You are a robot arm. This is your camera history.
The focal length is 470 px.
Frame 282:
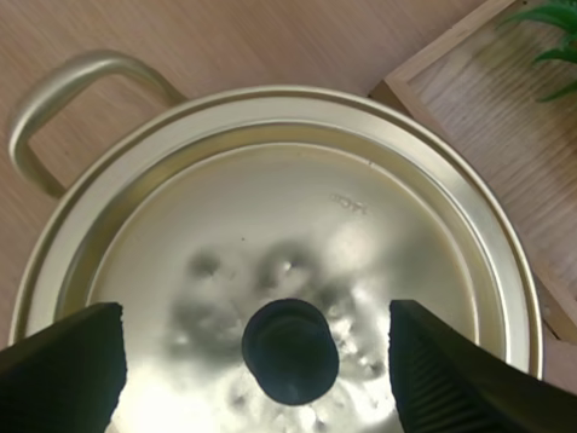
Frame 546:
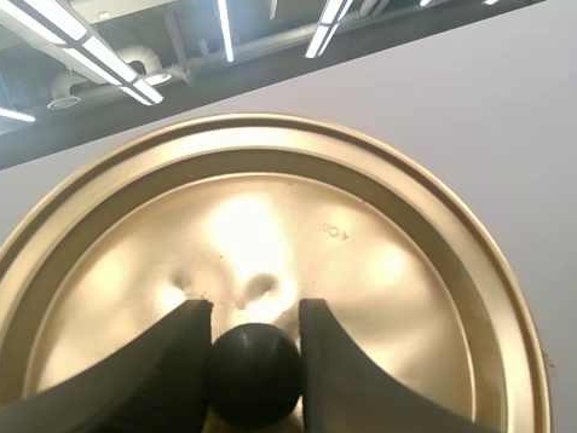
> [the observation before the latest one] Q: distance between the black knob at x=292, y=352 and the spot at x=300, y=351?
0.2 cm
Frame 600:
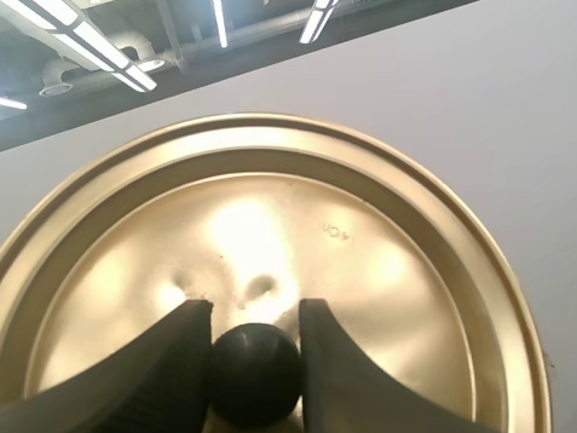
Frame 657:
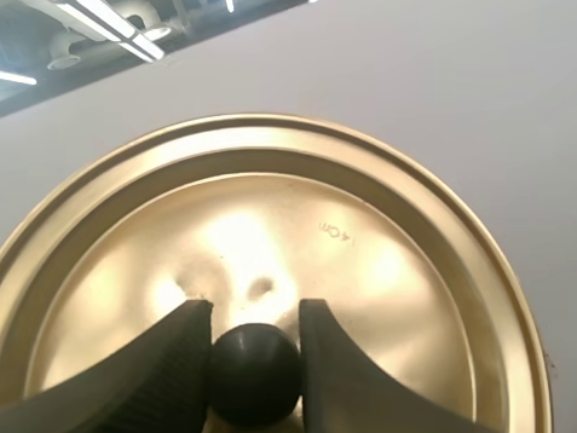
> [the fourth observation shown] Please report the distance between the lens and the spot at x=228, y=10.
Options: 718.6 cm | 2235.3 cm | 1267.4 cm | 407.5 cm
407.5 cm
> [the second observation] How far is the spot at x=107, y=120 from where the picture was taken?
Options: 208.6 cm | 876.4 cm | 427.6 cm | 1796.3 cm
427.6 cm
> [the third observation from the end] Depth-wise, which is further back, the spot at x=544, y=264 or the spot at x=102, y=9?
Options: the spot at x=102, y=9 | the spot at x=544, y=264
the spot at x=102, y=9
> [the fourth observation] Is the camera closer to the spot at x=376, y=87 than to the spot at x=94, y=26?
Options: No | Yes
Yes
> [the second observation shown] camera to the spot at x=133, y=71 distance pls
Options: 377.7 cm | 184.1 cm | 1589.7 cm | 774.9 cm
377.7 cm
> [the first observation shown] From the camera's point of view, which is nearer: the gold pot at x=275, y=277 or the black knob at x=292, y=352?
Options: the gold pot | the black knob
the black knob
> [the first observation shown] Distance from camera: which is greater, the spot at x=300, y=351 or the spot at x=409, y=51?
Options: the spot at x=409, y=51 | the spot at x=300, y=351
the spot at x=409, y=51
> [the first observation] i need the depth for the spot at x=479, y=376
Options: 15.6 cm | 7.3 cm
7.3 cm
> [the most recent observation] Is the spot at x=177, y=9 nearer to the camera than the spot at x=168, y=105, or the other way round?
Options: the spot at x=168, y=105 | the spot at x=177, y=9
the spot at x=168, y=105
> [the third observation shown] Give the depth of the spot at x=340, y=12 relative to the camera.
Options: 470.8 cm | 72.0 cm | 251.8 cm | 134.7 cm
470.8 cm
